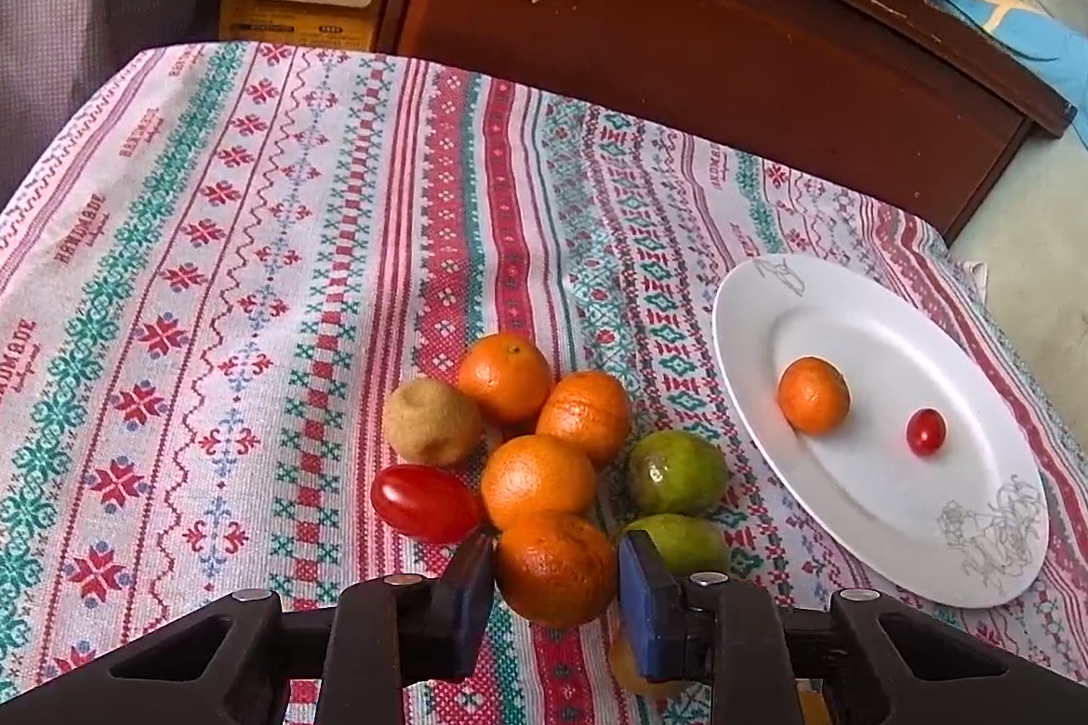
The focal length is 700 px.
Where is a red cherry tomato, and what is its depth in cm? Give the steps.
Position in the image: (423, 502)
Edges: (372, 482), (478, 524)
Span in pixels = √((478 − 372)² + (524 − 482)²) = 114 px
Actual span ≈ 3.1 cm
Depth = focal length × actual span / span in pixels = 700 × 3.1 / 114 = 19.0 cm
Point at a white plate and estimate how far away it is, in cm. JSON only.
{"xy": [950, 527], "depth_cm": 26.7}
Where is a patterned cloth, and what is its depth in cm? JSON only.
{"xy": [139, 414], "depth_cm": 17.8}
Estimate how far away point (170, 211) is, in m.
0.24
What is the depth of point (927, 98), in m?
0.40
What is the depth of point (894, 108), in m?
0.41
